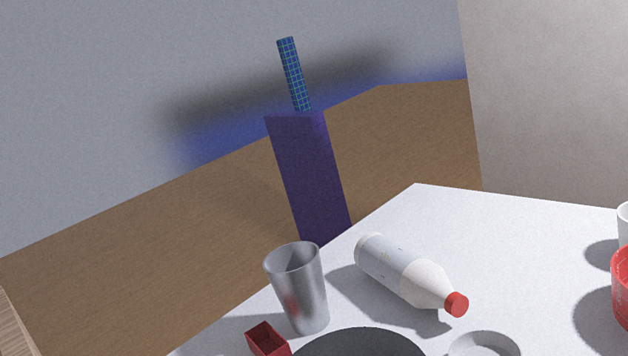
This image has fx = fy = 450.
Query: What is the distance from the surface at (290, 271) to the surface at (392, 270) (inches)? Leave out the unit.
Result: 5.9
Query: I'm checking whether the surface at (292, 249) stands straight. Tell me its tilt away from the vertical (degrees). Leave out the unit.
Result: 6
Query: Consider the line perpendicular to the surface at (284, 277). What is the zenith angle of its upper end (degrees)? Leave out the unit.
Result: 84
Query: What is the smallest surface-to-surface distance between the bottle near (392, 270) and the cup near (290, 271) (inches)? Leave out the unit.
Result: 3.1
